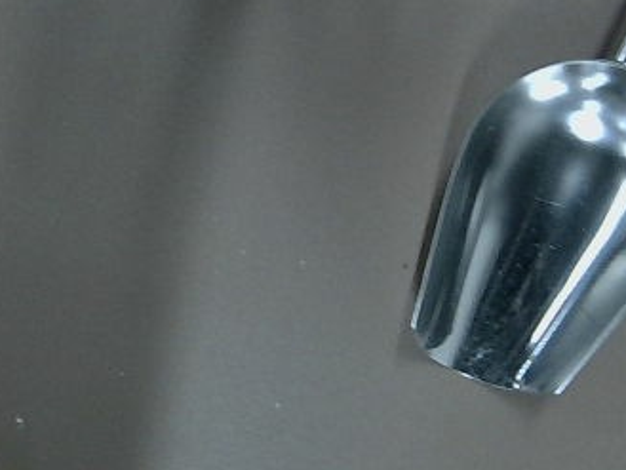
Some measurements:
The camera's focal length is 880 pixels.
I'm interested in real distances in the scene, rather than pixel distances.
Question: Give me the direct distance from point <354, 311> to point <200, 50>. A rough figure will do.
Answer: approximately 13 cm

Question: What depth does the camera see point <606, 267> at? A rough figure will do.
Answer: approximately 37 cm

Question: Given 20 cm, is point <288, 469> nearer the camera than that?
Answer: no

